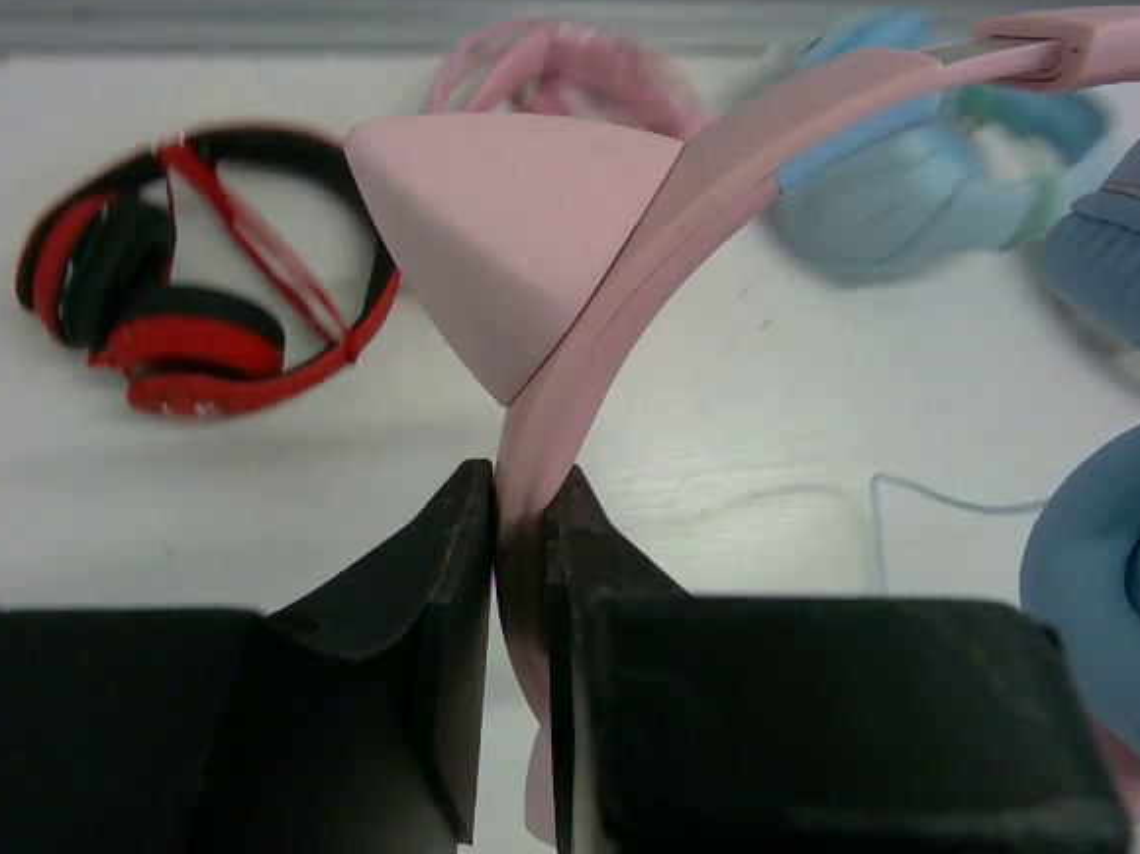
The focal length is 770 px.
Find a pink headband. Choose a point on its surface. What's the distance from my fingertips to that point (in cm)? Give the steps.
Where the fingertips would meet: at (518, 477), depth ≈ 14.9 cm
Pink headband: at (550, 67), depth ≈ 50.8 cm
Ahead = object depth − fingertip depth = 50.8 − 14.9 = 35.9 cm
Right of the fingertips ≈ 0.7 cm
Down from the fingertips ≈ -23.2 cm
Straight-line distance = √(ahead² + right² + down²) = √(35.9² + 0.7² + (-23.2)²) = 42.7 cm
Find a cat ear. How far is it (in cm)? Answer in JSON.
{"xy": [507, 214], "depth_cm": 12.7}
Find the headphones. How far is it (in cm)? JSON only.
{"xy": [201, 352], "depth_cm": 38.0}
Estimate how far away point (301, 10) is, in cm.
53.4
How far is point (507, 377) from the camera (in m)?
0.134
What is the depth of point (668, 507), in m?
0.485
